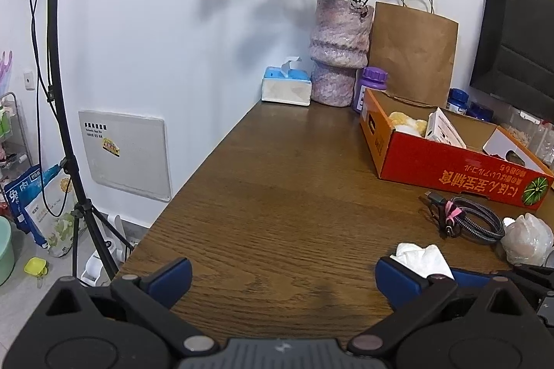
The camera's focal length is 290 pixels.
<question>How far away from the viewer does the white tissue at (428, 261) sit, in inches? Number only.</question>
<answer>9.0</answer>
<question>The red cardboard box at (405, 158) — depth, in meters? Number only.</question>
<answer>0.348</answer>
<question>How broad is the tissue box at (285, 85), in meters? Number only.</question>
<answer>0.101</answer>
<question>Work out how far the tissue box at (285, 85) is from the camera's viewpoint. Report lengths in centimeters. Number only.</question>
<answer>57.0</answer>
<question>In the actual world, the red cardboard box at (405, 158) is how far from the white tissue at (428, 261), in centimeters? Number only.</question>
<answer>16.1</answer>
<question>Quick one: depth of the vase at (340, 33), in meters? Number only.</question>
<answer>0.520</answer>
